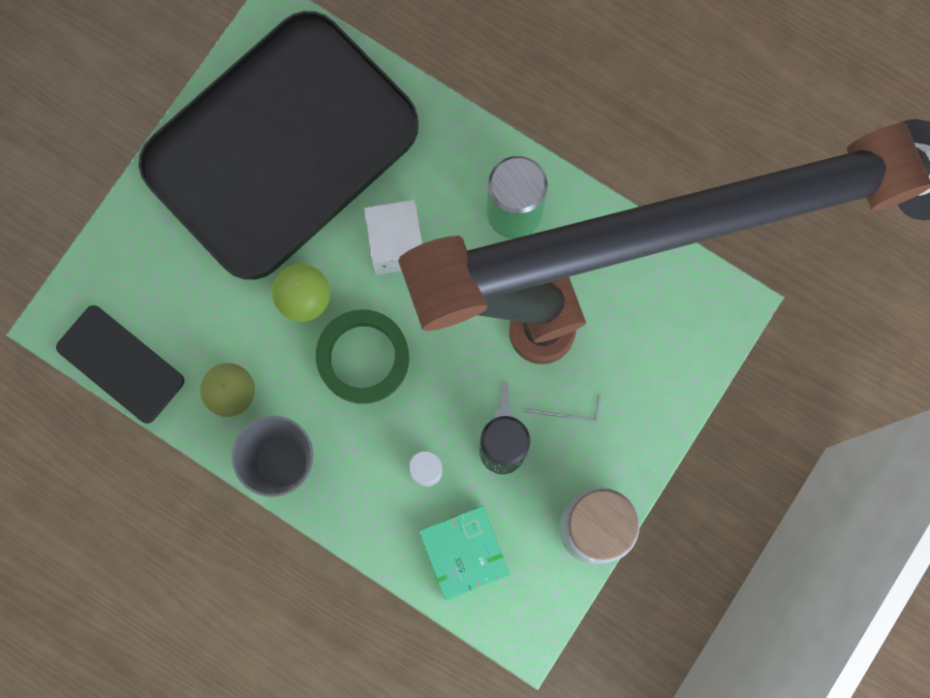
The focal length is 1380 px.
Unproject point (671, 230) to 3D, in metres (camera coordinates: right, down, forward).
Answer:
(0.182, -0.105, 1.218)

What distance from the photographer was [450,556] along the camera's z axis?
61.09 inches

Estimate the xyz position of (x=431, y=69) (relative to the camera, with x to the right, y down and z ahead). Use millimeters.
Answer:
(-56, -471, 2331)

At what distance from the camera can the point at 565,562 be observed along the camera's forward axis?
1579 mm

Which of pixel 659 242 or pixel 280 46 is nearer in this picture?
pixel 659 242

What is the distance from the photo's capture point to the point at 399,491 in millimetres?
1593

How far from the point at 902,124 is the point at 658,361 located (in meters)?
0.435

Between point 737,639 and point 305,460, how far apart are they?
742mm

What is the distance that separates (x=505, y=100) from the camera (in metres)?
2.322

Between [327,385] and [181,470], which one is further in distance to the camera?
[181,470]

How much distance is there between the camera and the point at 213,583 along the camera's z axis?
219.0cm

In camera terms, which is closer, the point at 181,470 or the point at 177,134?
the point at 177,134

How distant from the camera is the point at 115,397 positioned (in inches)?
63.12

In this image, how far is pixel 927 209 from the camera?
1404 millimetres

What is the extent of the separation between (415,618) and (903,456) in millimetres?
833

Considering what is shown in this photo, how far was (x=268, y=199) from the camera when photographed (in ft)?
5.406

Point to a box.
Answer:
(391, 234)

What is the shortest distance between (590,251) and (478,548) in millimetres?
481

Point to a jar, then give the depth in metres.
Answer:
[599,526], 1.466 metres
